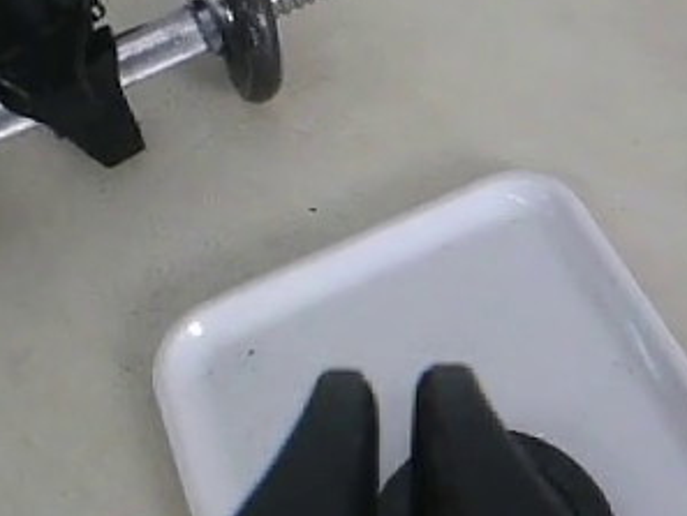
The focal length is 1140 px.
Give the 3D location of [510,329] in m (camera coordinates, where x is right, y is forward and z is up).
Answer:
(0.070, 0.479, -0.030)

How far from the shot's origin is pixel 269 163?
55.4 centimetres

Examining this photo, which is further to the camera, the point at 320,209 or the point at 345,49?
the point at 345,49

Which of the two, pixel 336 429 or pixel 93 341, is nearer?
pixel 336 429

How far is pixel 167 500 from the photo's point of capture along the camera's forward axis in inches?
18.47

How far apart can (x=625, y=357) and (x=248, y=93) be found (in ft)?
0.662

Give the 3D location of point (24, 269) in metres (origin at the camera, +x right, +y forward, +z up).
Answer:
(-0.149, 0.545, -0.005)

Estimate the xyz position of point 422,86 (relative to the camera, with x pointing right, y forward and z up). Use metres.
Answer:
(0.039, 0.562, 0.085)

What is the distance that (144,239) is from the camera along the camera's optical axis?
0.542 metres

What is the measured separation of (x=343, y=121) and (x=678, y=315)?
7.43 inches

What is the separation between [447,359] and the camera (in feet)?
1.568

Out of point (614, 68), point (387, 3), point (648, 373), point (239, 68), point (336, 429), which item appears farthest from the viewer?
point (387, 3)

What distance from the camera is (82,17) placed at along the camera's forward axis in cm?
46.4

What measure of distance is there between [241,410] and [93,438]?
0.206ft

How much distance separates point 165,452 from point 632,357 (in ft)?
0.635

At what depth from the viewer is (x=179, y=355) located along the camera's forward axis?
1.621 feet

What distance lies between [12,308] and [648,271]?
28.5cm

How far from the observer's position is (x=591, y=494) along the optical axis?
1.387 feet

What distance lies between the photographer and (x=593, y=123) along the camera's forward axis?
0.530 meters

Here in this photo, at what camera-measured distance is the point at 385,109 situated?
1.830 ft

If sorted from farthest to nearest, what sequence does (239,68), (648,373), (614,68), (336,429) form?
(614,68), (239,68), (648,373), (336,429)

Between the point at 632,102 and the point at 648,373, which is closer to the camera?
the point at 648,373

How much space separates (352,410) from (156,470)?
385mm
